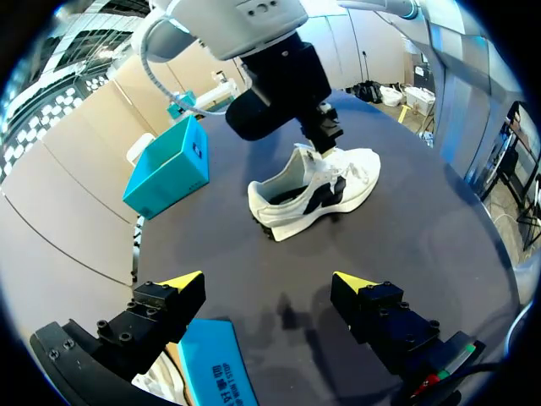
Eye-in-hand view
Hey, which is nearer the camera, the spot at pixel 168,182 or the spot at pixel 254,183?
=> The spot at pixel 254,183.
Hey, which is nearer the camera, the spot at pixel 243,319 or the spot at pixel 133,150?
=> The spot at pixel 243,319.
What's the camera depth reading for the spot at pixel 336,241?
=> Roughly 309 mm.
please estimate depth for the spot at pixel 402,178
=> Roughly 322 mm.
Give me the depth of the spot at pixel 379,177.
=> Roughly 347 mm.
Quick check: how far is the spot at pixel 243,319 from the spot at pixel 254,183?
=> Roughly 249 mm.
